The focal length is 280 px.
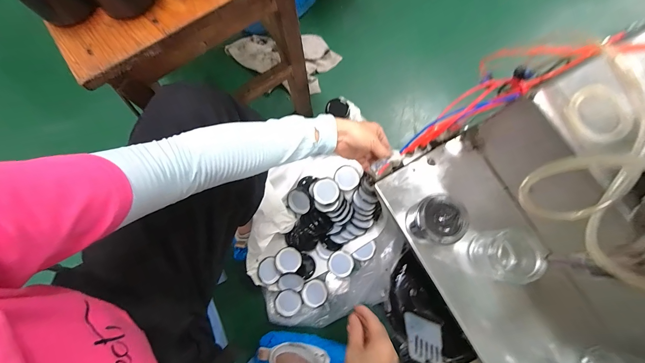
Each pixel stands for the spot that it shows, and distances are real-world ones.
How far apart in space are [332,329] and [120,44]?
2.097 ft

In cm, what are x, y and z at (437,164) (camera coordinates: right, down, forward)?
(17.8, -2.7, 42.9)

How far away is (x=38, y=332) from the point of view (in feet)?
0.59

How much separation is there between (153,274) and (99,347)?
18.4 centimetres

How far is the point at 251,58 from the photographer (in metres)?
0.82

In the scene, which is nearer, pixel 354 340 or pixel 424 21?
pixel 354 340

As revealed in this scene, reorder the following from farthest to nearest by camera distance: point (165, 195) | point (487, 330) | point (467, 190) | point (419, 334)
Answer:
point (419, 334), point (487, 330), point (467, 190), point (165, 195)

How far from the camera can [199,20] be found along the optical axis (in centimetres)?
32.6

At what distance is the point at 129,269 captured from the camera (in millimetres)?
375

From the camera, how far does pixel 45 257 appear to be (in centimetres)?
18.3

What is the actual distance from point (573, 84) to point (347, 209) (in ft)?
1.50

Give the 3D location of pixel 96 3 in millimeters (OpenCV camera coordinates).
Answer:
(-259, -203, 316)

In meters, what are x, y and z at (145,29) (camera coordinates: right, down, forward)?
(-0.204, -0.175, 0.317)

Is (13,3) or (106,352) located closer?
(106,352)

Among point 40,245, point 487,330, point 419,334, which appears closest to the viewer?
point 40,245

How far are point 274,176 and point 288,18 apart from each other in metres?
0.34

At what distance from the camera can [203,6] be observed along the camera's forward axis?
32.2 centimetres

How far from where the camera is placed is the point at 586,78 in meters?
0.31

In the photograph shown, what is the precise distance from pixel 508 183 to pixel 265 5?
1.428 feet

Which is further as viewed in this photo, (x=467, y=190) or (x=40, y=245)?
(x=467, y=190)

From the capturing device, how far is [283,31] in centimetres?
44.4

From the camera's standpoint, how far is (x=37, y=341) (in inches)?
7.05

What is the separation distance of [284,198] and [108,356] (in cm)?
47.9
